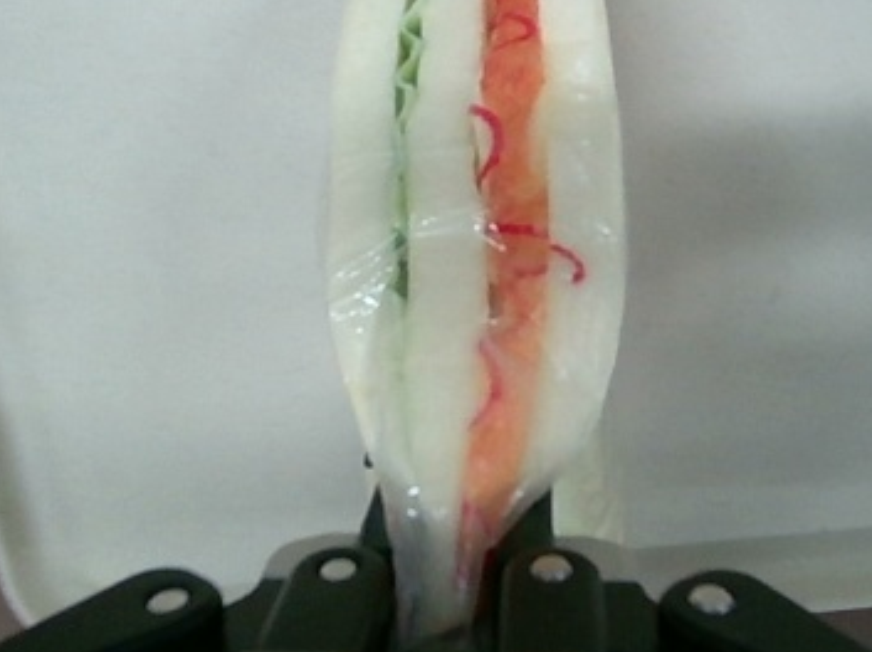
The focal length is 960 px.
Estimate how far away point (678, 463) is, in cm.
27.3
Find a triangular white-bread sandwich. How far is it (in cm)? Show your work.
Pixel: (475, 144)
Endpoints: (329, 254), (623, 254)
Size in pixels = 623 - 329 = 294 px
Real size ≈ 4.4 cm
Distance from the camera = focal length × real size / size in pixels = 960 × 4.4 / 294 = 14.4 cm
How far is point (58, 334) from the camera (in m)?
0.27
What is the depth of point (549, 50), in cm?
15.7
